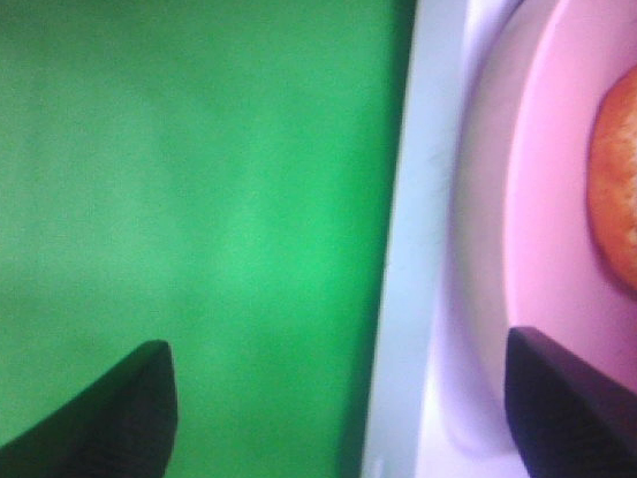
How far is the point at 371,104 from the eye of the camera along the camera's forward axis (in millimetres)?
239

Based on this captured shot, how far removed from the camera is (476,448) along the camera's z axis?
0.714ft

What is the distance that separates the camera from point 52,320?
6.67 inches

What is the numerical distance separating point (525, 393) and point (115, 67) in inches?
5.79

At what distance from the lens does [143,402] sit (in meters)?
0.108

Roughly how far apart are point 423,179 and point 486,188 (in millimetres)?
32

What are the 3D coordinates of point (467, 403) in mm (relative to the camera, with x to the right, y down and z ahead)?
(54, 60, 211)

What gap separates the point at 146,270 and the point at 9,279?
38 millimetres

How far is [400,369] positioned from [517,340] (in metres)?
0.093

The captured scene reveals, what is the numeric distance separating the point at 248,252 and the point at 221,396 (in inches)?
1.99

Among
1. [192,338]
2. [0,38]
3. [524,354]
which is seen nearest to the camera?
[524,354]

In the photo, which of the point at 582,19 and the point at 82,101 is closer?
the point at 82,101

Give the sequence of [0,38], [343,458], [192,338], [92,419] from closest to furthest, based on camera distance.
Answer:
[92,419] < [0,38] < [192,338] < [343,458]

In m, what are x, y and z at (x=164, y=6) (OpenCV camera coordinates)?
(-0.049, -0.074, 0.185)

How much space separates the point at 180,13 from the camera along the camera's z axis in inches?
7.40

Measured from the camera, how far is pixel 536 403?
10.3 cm

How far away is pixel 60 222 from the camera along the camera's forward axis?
17.0cm

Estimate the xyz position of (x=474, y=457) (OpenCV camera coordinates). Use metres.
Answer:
(0.058, 0.082, 0.217)

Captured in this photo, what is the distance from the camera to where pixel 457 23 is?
7.72 inches

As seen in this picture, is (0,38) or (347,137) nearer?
(0,38)

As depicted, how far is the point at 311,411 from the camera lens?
0.751ft
